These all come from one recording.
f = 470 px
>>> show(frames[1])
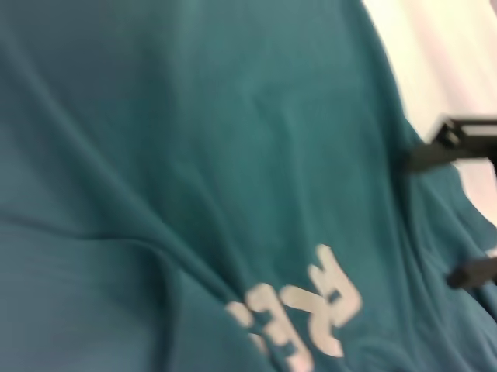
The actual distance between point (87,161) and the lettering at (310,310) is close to 15.4 centimetres.
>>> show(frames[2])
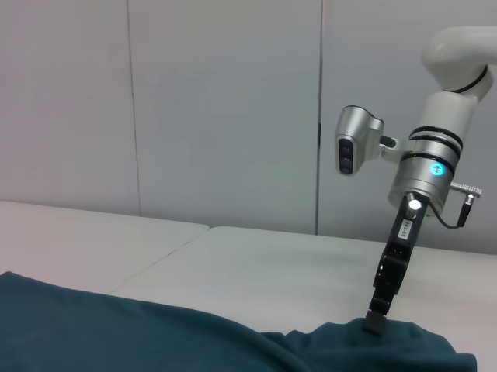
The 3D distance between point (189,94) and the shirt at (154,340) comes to 51.2 centimetres.
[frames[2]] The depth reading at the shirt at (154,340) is 47.6 centimetres.
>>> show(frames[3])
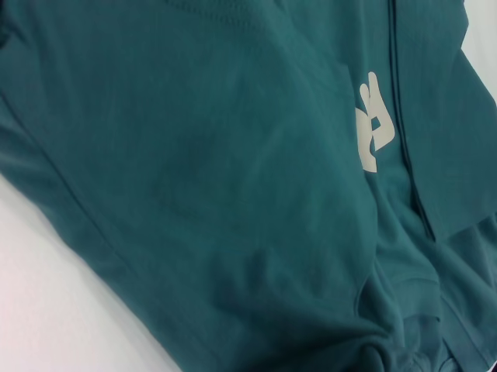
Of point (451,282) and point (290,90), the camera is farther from point (451,282).
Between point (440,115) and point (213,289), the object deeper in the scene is point (440,115).
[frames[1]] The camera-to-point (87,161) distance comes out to 22.8 centimetres.
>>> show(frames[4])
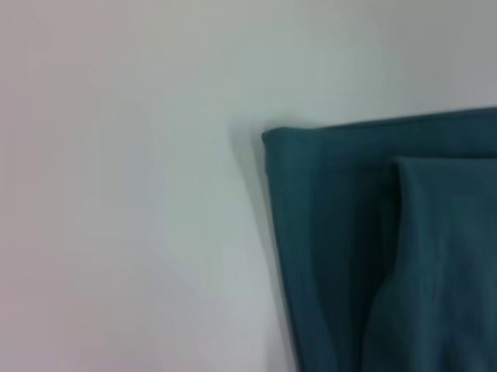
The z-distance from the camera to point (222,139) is 21.9 centimetres.
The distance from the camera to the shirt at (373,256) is 21.8 centimetres.
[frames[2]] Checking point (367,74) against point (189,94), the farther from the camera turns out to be point (189,94).
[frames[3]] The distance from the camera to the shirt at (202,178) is 19.4 centimetres.
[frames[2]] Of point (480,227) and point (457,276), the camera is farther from point (480,227).
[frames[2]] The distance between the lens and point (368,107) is 76.7 centimetres.
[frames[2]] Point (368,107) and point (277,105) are 15.3 centimetres apart.
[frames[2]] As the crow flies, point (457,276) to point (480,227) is 15.1 centimetres.
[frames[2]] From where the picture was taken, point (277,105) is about 81.7 centimetres away.
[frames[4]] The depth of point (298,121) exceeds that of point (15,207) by 3.6 centimetres.
